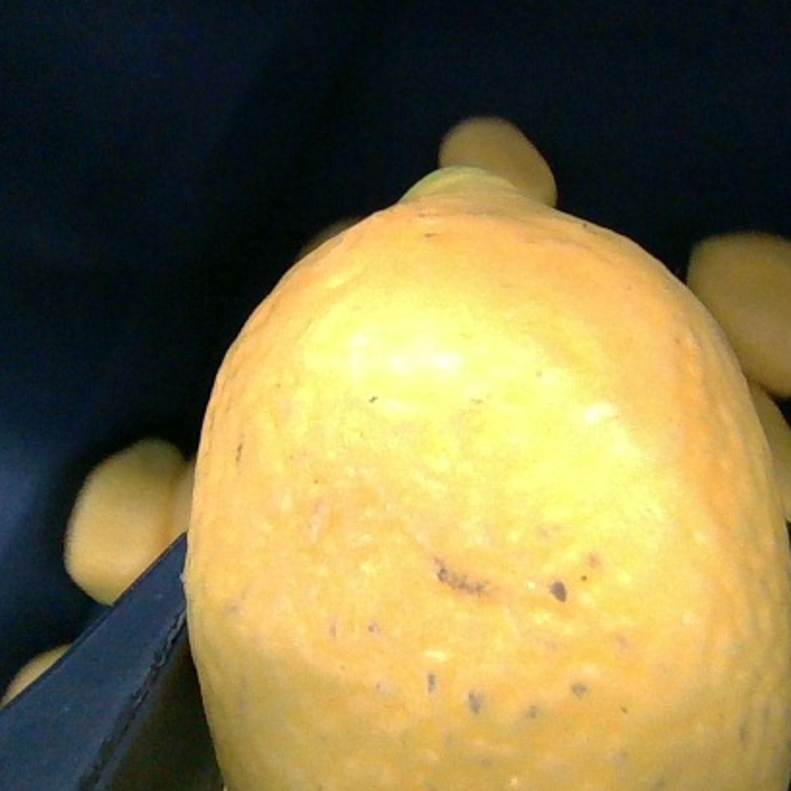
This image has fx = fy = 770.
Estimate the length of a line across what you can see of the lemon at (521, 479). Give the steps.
Physical size: about 5.4 cm
Endpoints: (195, 479), (774, 479)
Apparent size = 774 - 195 = 579 px
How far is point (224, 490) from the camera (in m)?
0.069
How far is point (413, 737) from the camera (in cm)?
5.8
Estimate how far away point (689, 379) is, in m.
0.067
